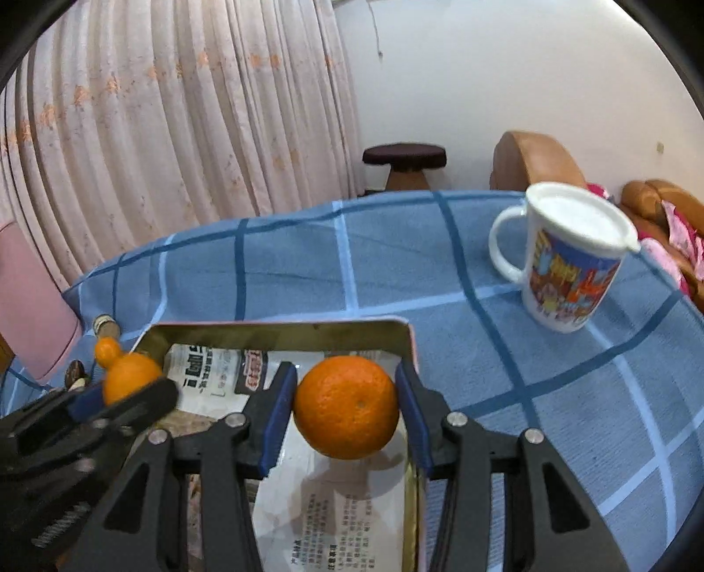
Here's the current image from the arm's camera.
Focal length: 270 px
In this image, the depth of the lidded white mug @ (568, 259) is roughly 5.1 inches.
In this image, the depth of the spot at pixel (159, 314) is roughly 9.7 inches.
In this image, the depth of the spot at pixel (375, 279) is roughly 9.2 inches.
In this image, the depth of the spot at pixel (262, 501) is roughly 4.5 inches.
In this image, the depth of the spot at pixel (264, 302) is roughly 9.6 inches.
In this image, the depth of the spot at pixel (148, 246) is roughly 11.0 inches.
